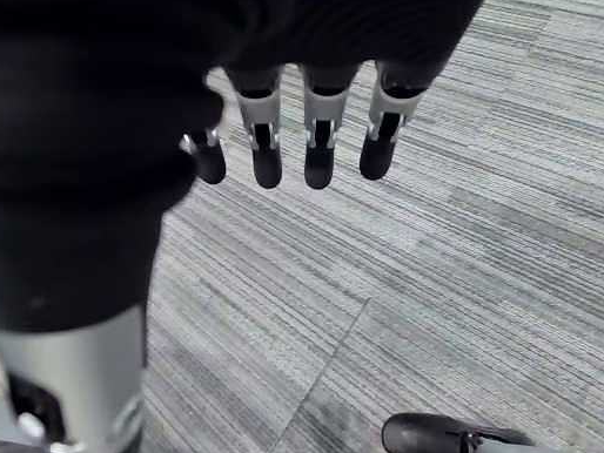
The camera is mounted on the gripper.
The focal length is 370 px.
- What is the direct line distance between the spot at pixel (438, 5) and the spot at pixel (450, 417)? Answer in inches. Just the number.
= 22.0
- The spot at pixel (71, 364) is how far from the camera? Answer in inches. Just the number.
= 2.9
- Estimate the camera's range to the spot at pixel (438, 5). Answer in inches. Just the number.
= 3.0
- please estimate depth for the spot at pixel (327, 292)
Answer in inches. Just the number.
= 24.7
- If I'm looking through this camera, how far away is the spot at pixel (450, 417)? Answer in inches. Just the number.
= 19.6
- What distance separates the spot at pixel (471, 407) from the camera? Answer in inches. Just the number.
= 19.5
